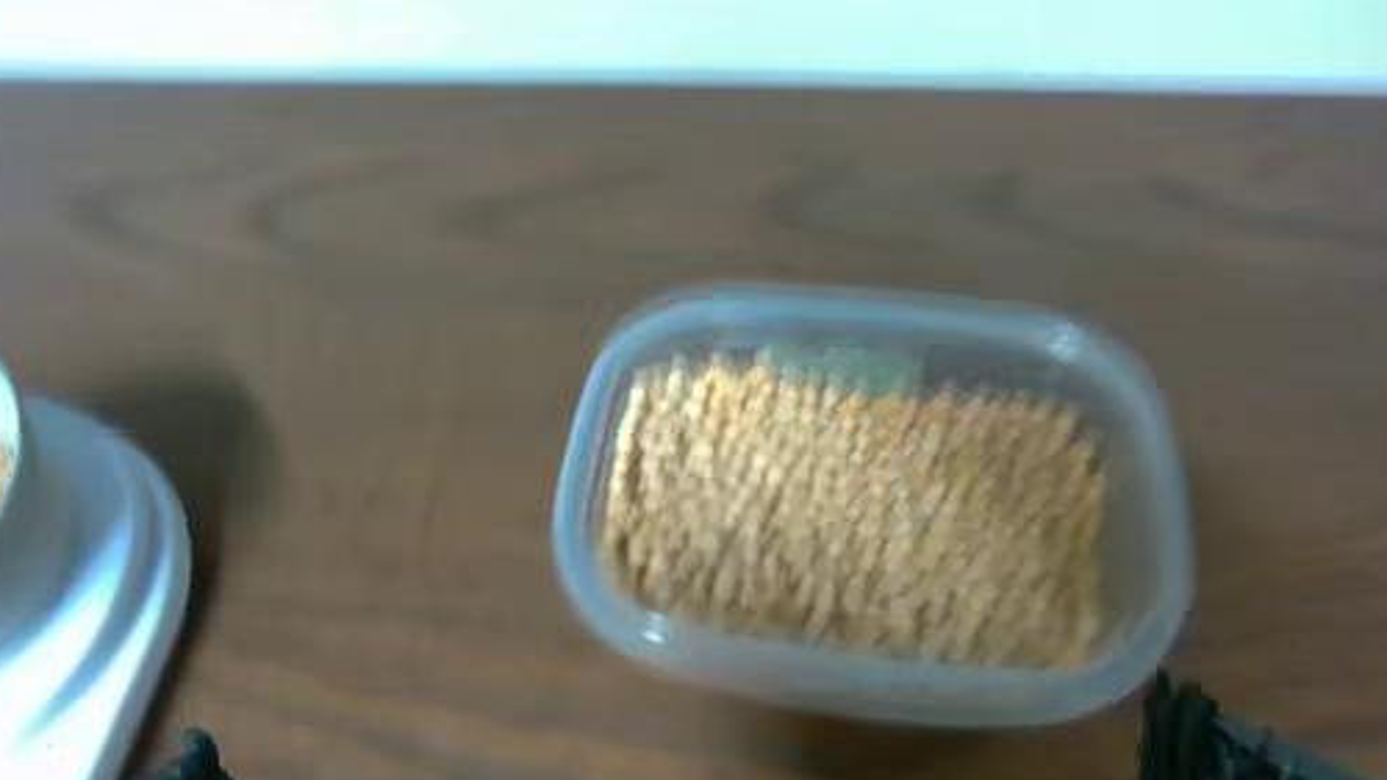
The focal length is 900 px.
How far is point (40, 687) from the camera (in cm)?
26.0
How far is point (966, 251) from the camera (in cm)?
38.3
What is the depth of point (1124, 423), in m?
0.247
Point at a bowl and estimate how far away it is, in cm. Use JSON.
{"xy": [975, 345], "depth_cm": 26.6}
